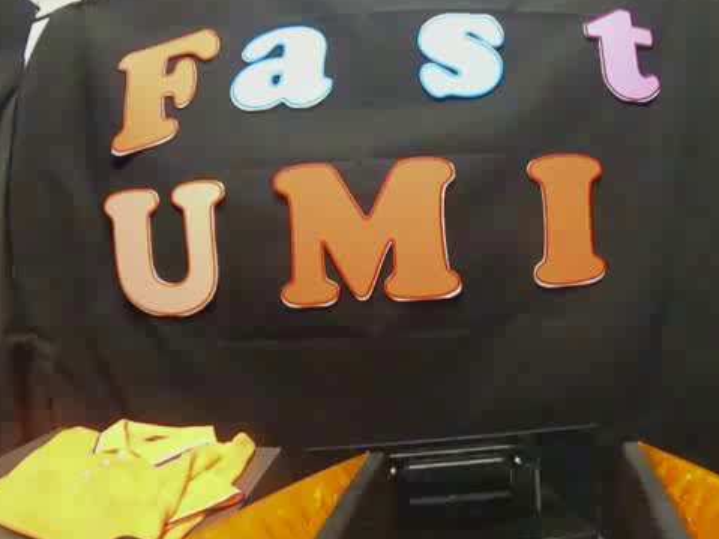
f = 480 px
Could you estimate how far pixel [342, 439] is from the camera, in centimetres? 100.1cm
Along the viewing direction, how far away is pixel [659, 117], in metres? 0.907m
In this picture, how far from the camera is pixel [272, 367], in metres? 1.018m
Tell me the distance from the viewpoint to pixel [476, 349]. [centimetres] 96.4cm
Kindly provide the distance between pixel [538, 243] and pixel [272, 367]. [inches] 25.2in
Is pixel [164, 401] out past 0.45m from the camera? Yes
